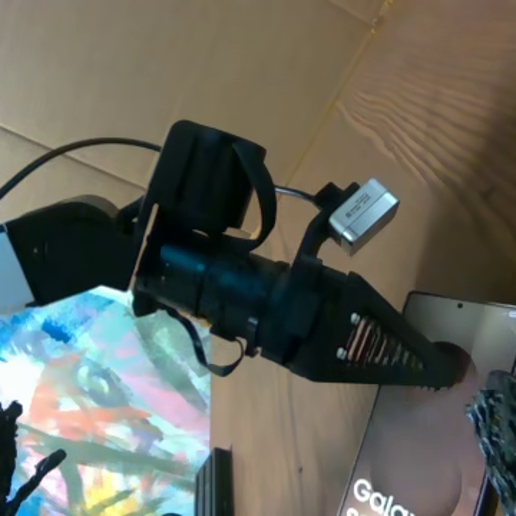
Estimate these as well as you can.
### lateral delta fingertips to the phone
0.108 m to the right

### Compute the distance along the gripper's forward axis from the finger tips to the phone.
Around 0.115 m

